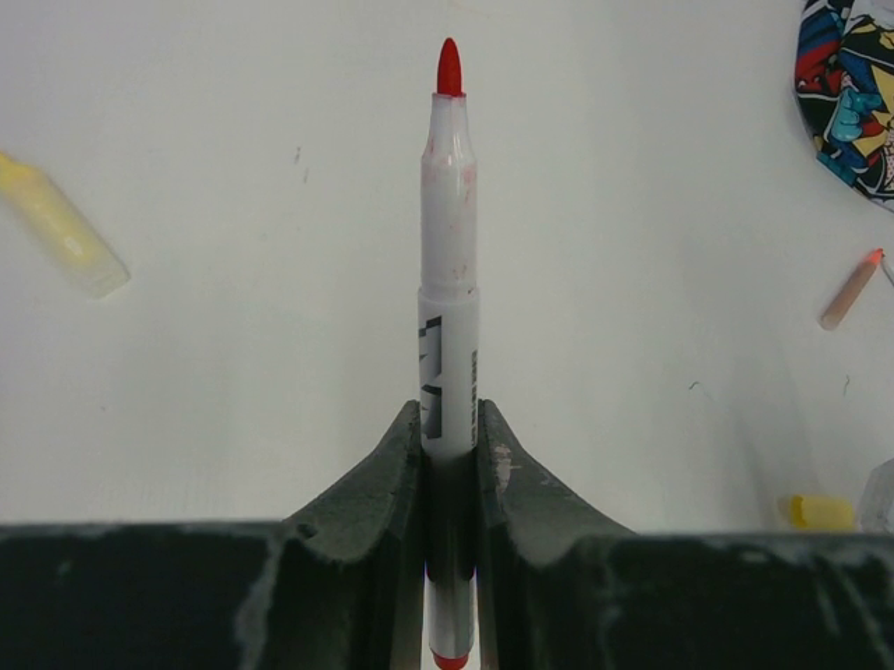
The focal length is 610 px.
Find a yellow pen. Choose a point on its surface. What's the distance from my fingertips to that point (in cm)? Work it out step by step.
Where the fingertips would meet: at (451, 412), depth ≈ 14.9 cm
Yellow pen: at (64, 233), depth ≈ 32.6 cm
Forward = object depth - fingertip depth = 32.6 - 14.9 = 17.7 cm
Right of the fingertips ≈ -21.3 cm
Down from the fingertips ≈ -7.5 cm
Straight-line distance = √(forward² + right² + down²) = √(17.7² + (-21.3)² + (-7.5)²) = 28.7 cm
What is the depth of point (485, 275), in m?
0.40
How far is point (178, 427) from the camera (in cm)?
32.1
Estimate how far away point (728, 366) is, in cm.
43.0
